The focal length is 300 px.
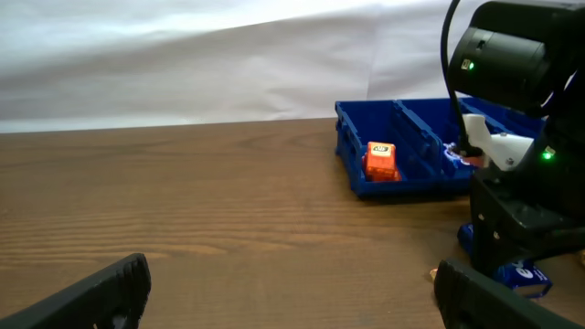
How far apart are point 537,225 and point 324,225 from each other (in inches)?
7.89

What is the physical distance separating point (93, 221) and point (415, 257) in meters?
0.381

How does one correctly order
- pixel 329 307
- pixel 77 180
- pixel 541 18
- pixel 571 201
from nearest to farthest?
pixel 541 18 < pixel 571 201 < pixel 329 307 < pixel 77 180

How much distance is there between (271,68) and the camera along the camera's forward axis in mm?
559

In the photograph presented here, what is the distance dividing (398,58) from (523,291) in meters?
0.438

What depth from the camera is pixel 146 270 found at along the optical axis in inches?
3.94

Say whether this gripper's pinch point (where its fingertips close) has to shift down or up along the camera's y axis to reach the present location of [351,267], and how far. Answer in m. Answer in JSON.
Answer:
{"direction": "down", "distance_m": 0.068}

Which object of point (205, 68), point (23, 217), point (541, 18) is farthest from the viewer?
point (205, 68)

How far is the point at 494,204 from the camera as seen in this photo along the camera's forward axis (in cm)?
22.5

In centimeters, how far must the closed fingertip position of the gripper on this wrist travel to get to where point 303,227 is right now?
25.9

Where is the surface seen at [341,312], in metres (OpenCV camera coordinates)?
(0.049, 0.129, 0.260)

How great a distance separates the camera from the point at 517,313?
63 mm

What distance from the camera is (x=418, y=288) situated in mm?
278

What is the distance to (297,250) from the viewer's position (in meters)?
0.321

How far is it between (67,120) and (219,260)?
19.83 inches

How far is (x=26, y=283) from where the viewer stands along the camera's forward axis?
0.291 meters

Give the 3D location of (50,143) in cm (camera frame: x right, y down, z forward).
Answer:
(-44.2, -4.2, 55.1)

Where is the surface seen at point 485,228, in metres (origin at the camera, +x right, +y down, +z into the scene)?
(0.165, 0.053, 0.243)

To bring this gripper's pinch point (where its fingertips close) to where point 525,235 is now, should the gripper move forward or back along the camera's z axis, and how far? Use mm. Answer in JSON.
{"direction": "forward", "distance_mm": 106}

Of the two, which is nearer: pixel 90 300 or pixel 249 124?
pixel 90 300

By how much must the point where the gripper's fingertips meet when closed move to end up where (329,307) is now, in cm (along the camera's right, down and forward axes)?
(3.9, 9.2, 16.8)

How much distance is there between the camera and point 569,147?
0.190 m

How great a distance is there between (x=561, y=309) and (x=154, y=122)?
653mm

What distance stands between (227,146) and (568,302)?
0.470 m

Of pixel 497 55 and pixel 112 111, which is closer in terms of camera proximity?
pixel 497 55

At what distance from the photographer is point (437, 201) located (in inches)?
15.22

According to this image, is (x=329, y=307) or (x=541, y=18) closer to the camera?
(x=541, y=18)
